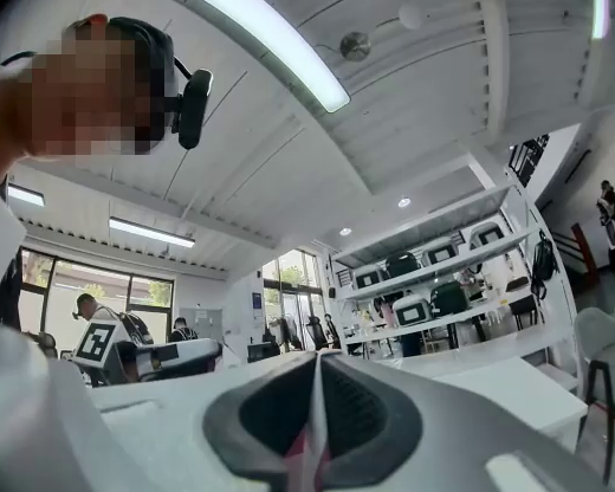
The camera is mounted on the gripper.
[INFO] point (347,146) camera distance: 6 ft
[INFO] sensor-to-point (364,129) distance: 6 ft
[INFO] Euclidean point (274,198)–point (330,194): 3 ft
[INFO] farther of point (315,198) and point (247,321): point (247,321)
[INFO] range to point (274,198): 8 ft
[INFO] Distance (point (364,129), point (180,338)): 12 ft
